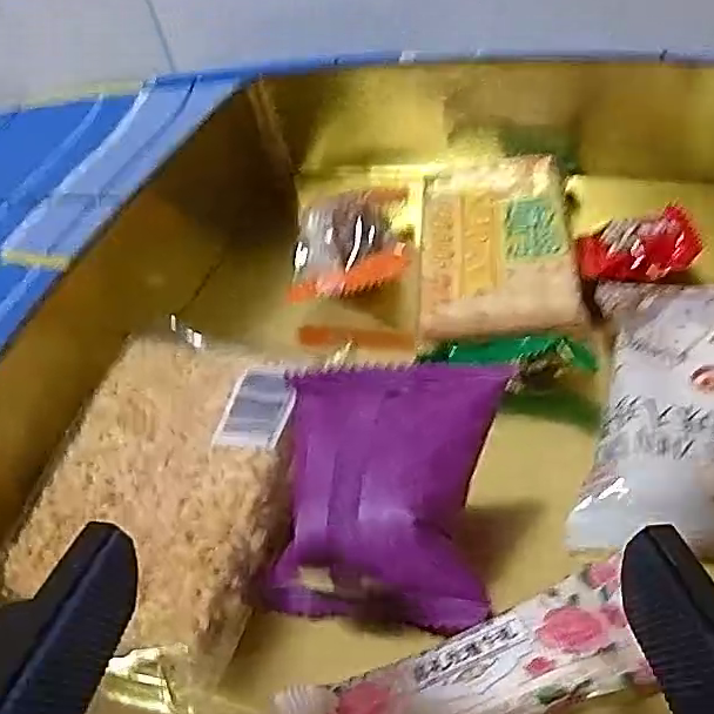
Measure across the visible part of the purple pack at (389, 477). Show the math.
Real span ≈ 6.0 cm
Edge pixels: (377, 618), (400, 368)
Apparent span = √((400 − 377)² + (618 − 368)²) = 251 px
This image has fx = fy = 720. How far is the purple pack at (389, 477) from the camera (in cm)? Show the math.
Distance from the camera = focal length × real span ÷ apparent span = 720 × 6.0 ÷ 251 = 17.2 cm
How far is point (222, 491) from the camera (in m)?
0.174
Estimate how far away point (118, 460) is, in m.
0.188
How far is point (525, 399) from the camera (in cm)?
20.5
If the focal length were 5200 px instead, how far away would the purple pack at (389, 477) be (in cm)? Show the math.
Distance from the camera = focal length × real span ÷ apparent span = 5200 × 6.0 ÷ 251 = 124.3 cm
